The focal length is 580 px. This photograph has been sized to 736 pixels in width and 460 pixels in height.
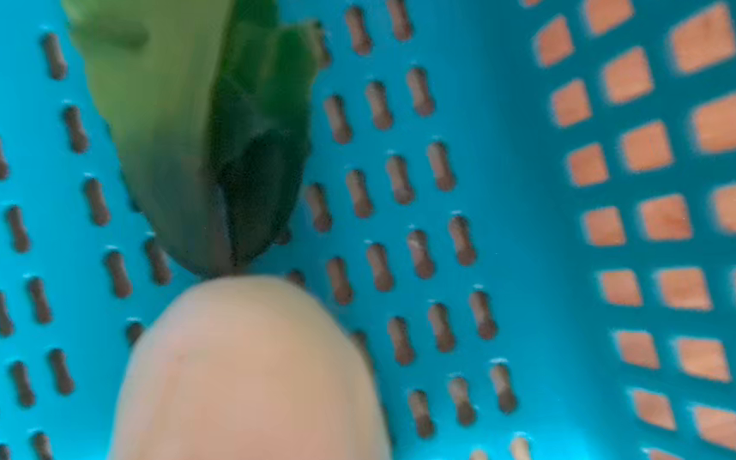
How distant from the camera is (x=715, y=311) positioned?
0.091 m

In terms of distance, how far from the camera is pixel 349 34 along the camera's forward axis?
0.408 feet

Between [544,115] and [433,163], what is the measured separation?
0.023m

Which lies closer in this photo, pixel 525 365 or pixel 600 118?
pixel 600 118

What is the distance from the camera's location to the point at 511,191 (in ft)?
0.408

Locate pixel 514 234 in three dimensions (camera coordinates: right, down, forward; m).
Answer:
(0.029, 0.001, 0.125)

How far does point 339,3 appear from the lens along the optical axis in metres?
0.124

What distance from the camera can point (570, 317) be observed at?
0.401 feet

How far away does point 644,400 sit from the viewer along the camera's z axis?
11.2 cm

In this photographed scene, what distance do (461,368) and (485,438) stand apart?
1.5cm

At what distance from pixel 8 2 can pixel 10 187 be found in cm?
3.7

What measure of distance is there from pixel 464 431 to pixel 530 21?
7.7 centimetres

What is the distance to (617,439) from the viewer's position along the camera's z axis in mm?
120

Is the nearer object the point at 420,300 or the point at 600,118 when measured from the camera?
the point at 600,118

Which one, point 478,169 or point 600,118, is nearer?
point 600,118

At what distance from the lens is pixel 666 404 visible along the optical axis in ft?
0.352

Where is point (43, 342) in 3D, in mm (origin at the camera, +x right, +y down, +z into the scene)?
(-72, 23, 118)

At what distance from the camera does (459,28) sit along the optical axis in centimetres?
12.4

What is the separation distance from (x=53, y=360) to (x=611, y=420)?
118 mm

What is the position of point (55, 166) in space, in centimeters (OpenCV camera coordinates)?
(-6.8, -1.3, 11.9)
